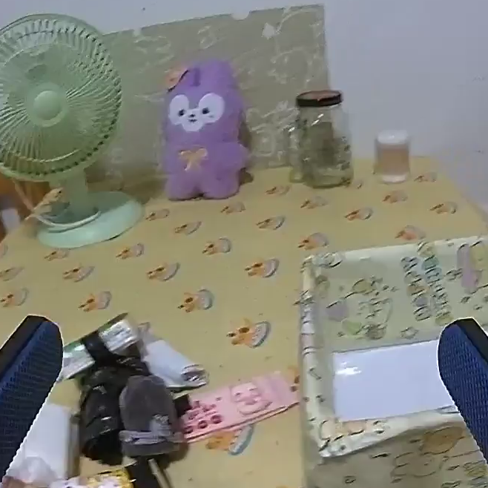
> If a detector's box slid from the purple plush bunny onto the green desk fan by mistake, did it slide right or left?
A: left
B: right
A
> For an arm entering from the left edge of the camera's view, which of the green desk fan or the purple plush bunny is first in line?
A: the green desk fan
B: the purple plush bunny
A
